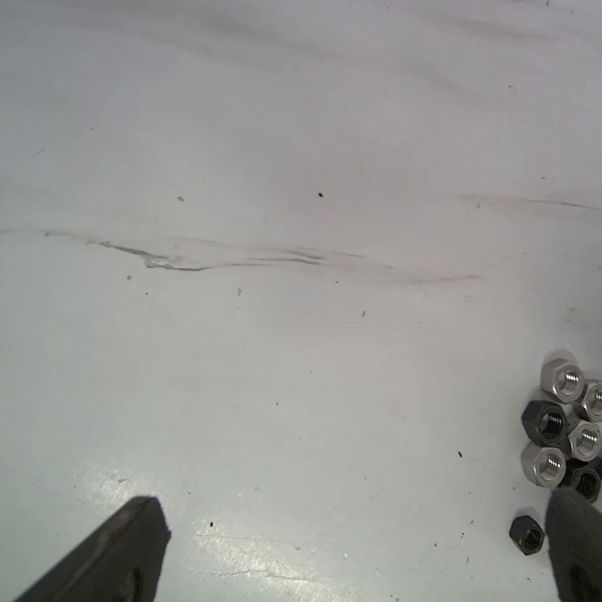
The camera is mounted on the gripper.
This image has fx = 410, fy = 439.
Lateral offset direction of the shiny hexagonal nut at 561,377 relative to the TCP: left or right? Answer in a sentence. I'd say right.
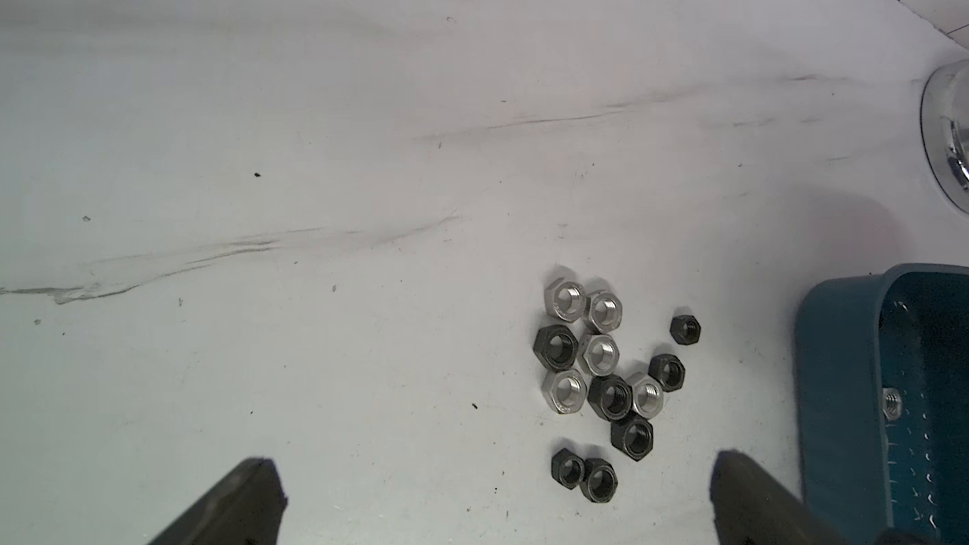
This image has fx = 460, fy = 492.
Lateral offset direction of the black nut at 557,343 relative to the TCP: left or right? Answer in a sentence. I'd say right.
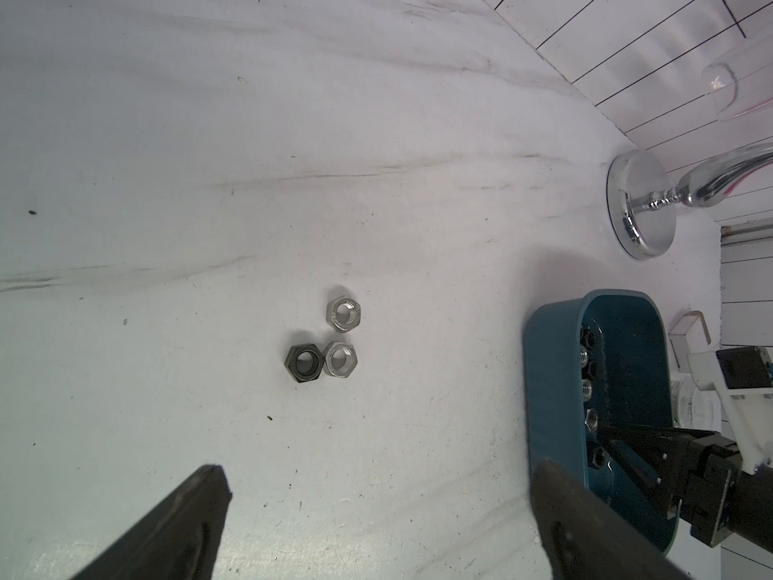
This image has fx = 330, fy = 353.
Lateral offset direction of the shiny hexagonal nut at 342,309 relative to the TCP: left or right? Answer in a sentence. I'd say left.
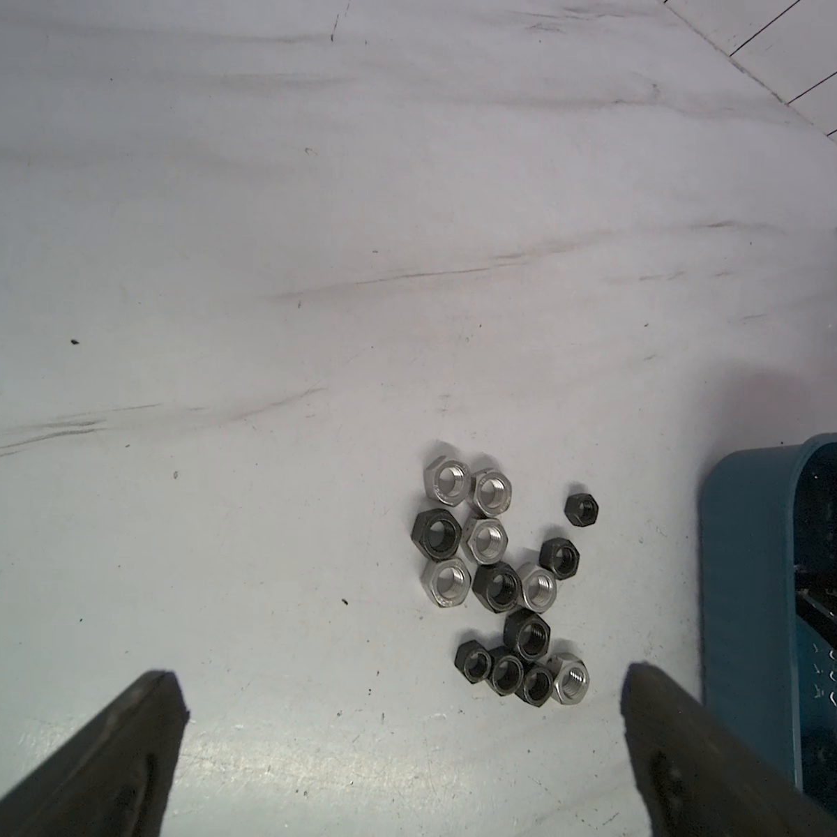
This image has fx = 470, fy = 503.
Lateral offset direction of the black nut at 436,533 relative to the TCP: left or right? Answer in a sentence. I'd say right.
